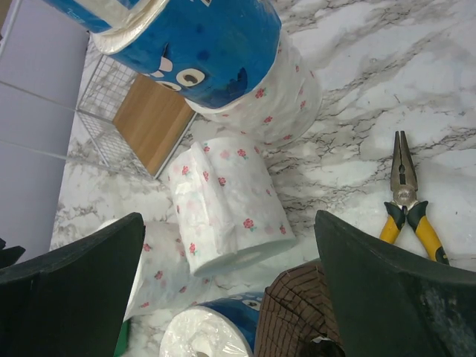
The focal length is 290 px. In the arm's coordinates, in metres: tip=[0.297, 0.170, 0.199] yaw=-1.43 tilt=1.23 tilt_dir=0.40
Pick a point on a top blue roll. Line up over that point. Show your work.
Top blue roll: at (209, 50)
Going straight down, the gripper lands at: (342, 239)
Offset right in the picture ≈ -0.021 m
Offset up in the picture ≈ 0.117 m
Picture right, in the arm's axes = (cos(yaw), sin(yaw)) = (cos(-1.43), sin(-1.43)) = (0.140, -0.990)
Picture up, in the arm's axes = (-sin(yaw), cos(yaw)) = (0.990, 0.140)
Move = offset right × picture right + offset up × picture up = -0.021 × (0.140, -0.990) + 0.117 × (0.990, 0.140) = (0.113, 0.037) m
Goal = tip + move = (0.297, 0.170) + (0.113, 0.037) = (0.410, 0.207) m
Distance to move = √(0.113² + 0.037²) = 0.119 m
Lined up already (within 0.02 m)? 0.119 ≥ 0.02, so no
